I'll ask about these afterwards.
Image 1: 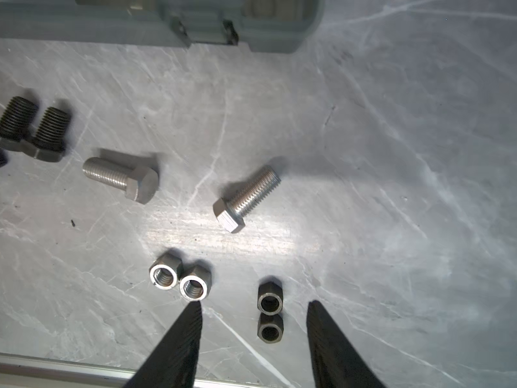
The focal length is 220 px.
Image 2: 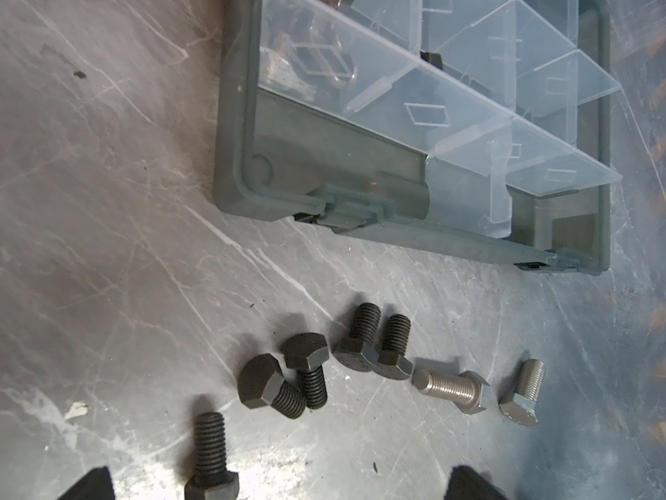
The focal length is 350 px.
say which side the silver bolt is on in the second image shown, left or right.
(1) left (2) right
(2) right
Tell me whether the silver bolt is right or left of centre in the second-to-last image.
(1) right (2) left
(2) left
